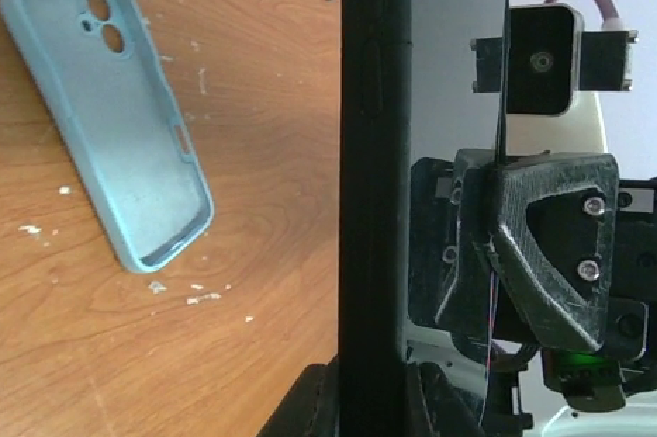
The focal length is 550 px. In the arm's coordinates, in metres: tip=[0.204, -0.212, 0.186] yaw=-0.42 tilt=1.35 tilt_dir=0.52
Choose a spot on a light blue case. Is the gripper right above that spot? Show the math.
Light blue case: at (109, 99)
Where the gripper would land: left of the image
Error right in the image ≈ 0.069 m
Error up in the image ≈ 0.161 m
Image right, in the arm's axes = (cos(yaw), sin(yaw)) = (cos(-0.42), sin(-0.42)) = (0.913, -0.408)
Image up, in the arm's axes = (-sin(yaw), cos(yaw)) = (0.408, 0.913)
Move = error right × image right + error up × image up = 0.069 × (0.913, -0.408) + 0.161 × (0.408, 0.913) = (0.129, 0.119) m
New position = tip + move = (0.204, -0.212) + (0.129, 0.119) = (0.333, -0.093) m
Distance to move = √(0.129² + 0.119²) = 0.176 m
Lined up (within 0.02 m)? 0.176 ≥ 0.02, so no
